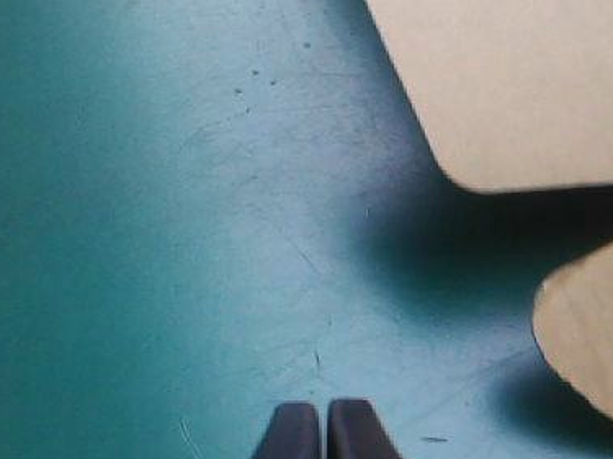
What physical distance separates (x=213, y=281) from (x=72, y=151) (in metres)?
0.095

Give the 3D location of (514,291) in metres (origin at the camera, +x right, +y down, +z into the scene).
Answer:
(0.083, 0.025, 0.322)

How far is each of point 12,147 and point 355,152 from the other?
0.508 feet

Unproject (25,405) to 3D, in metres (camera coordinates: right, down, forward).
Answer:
(-0.106, 0.067, 0.306)

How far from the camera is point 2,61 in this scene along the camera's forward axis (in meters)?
0.396

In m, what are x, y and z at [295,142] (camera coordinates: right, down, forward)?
(-0.005, -0.039, 0.364)

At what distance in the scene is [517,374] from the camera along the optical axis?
30.4cm

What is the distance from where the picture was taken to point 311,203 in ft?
1.139

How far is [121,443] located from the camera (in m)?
0.296

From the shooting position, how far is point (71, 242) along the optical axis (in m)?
0.342

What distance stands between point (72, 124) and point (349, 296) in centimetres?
15.4

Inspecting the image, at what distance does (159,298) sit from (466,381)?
4.94 inches

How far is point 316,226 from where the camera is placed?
1.120 feet

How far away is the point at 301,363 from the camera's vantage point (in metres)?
0.310

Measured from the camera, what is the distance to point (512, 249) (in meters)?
0.331

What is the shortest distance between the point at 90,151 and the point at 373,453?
0.295 metres

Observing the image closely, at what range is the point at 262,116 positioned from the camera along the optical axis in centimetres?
37.3

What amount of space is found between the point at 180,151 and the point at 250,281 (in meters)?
0.075
